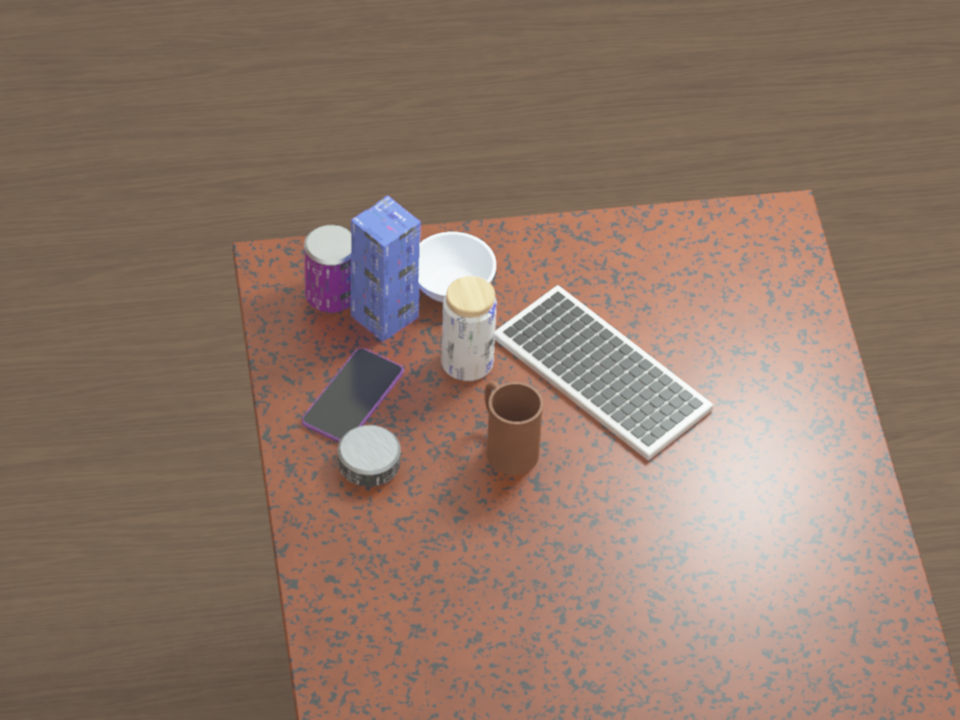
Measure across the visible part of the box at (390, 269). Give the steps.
Real size: about 9.3 cm
Edges: (351, 269), (418, 269)
Size in pixels = 418 - 351 = 67 px
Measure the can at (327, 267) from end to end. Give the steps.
Real size: about 12.6 cm
Edges: (327, 225), (327, 312)
Size in pixels = 312 - 225 = 87 px
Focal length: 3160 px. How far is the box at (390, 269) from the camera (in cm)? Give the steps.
Distance = focal length * real size / size in pixels = 3160 * 9.3 / 67 = 438.6 cm
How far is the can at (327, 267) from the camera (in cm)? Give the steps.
Distance = focal length * real size / size in pixels = 3160 * 12.6 / 87 = 457.7 cm
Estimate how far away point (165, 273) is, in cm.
560.6
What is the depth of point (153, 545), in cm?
522.2
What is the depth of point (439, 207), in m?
5.729
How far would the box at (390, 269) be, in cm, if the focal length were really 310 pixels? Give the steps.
Distance = focal length * real size / size in pixels = 310 * 9.3 / 67 = 43.0 cm
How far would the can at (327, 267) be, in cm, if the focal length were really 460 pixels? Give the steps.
Distance = focal length * real size / size in pixels = 460 * 12.6 / 87 = 66.6 cm
